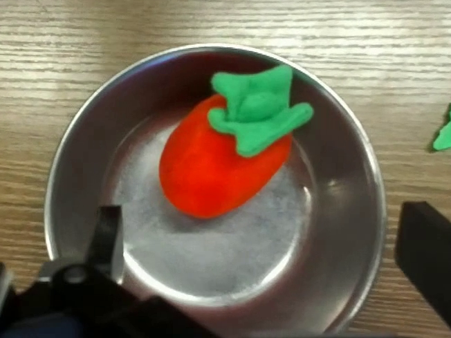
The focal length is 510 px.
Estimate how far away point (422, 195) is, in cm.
22.8
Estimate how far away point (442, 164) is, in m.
0.23
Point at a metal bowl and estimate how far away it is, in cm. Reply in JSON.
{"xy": [265, 269], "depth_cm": 22.4}
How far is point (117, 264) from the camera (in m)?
0.13
